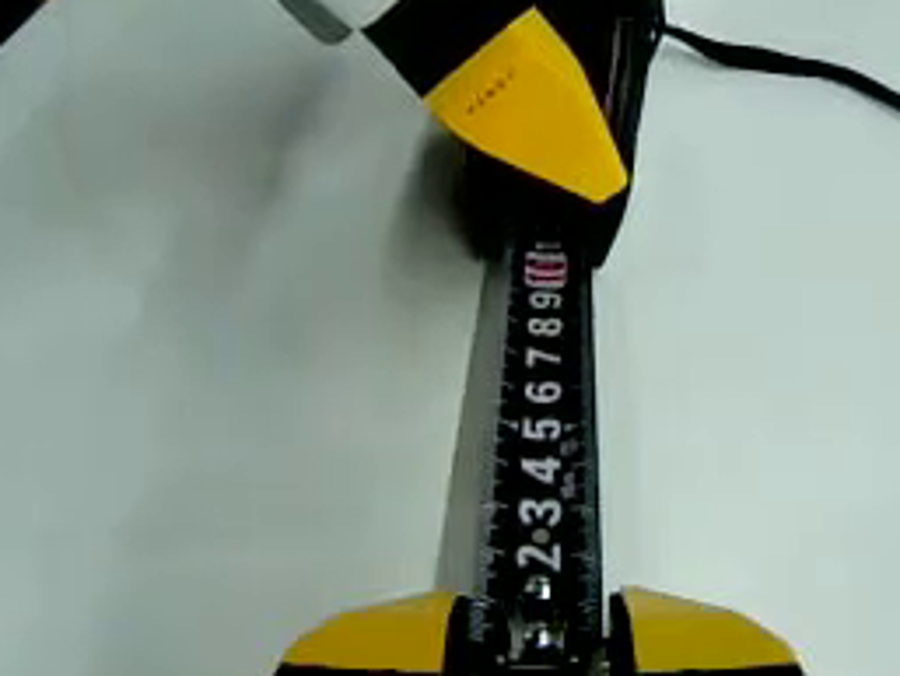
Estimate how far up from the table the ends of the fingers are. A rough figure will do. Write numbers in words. two centimetres
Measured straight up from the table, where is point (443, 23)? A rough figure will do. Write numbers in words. seven centimetres
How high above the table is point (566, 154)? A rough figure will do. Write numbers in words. four centimetres
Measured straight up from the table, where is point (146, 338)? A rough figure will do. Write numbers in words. zero centimetres
